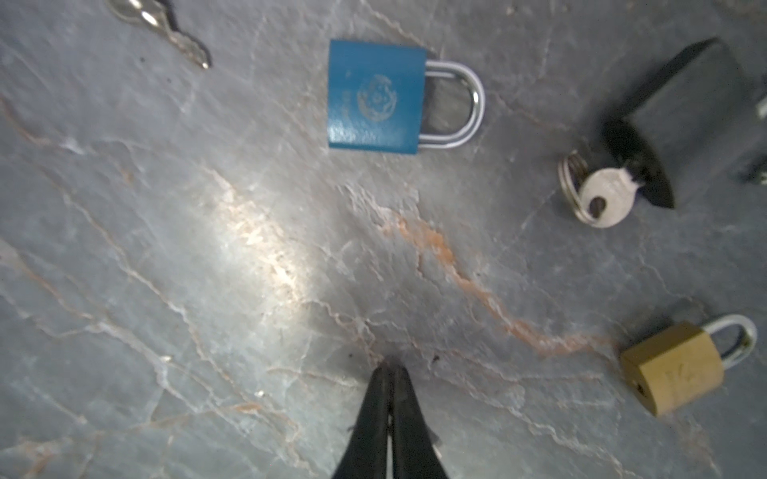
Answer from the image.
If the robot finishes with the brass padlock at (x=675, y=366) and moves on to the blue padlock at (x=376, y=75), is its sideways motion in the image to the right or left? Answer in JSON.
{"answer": "left"}
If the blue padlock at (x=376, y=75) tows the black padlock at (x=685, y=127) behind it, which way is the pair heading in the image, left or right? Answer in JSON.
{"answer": "left"}
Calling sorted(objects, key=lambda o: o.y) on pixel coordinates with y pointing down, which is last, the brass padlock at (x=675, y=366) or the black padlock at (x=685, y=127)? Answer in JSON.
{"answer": "the brass padlock"}
